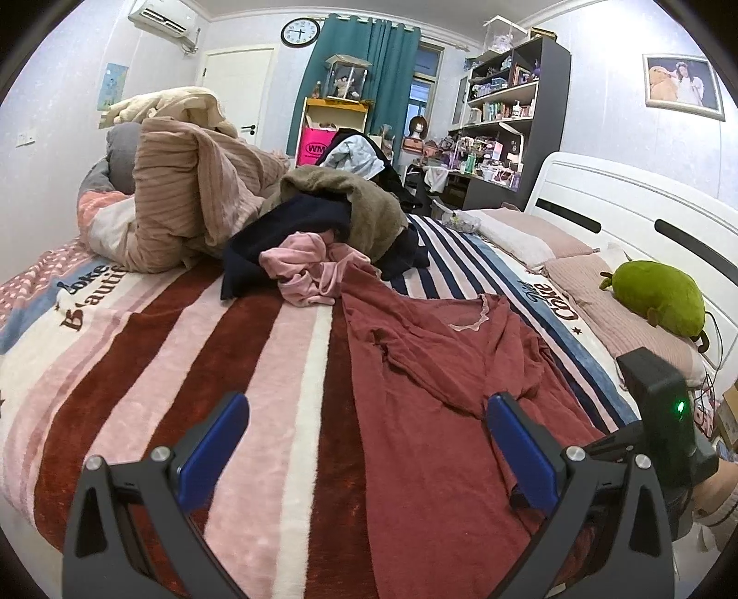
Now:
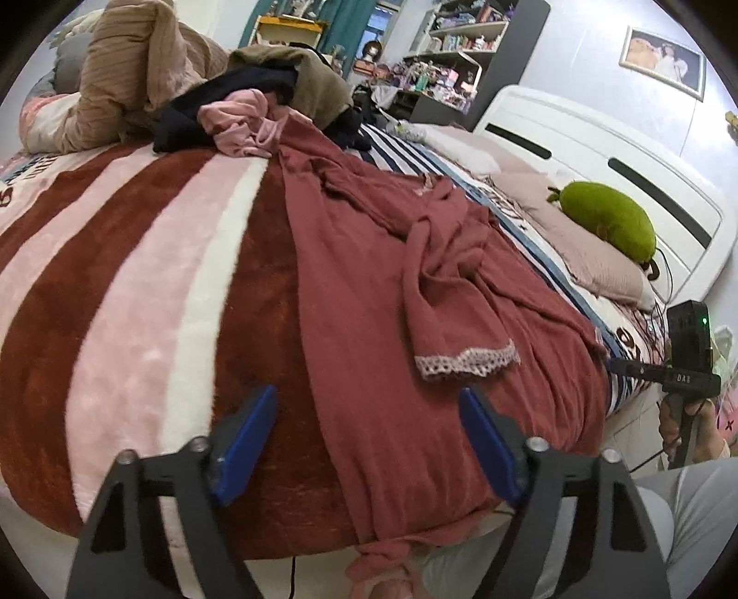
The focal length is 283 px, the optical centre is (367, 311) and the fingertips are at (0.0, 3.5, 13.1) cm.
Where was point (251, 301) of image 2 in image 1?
[330, 505]
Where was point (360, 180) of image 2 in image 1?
[417, 346]
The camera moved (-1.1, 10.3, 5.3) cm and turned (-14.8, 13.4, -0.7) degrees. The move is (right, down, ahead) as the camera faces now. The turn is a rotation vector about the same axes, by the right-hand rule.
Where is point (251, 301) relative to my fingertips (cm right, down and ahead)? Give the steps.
In image 1: (330, 505)
Lens distortion: too large to triangulate
Depth ≈ 14.7 cm
Right of the camera ≈ -6.4 cm
Down from the camera ≈ -0.6 cm
Offset = (right, down, depth) − fingertips = (-6.4, -0.6, 14.7) − (0.0, 3.5, 13.1) = (-6.4, -4.1, 1.6) cm
Is that point where the fingertips would close? no
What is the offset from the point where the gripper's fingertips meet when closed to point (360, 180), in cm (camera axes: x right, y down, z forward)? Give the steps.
In image 1: (417, 346)
Lens distortion: too large to triangulate
Depth ≈ 29.1 cm
Right of the camera ≈ -0.9 cm
Down from the camera ≈ -14.6 cm
Offset = (right, down, depth) − fingertips = (-0.9, -14.6, 29.1) − (0.0, 3.5, 13.1) = (-0.9, -18.1, 16.0) cm
Is that point where the fingertips would close? no
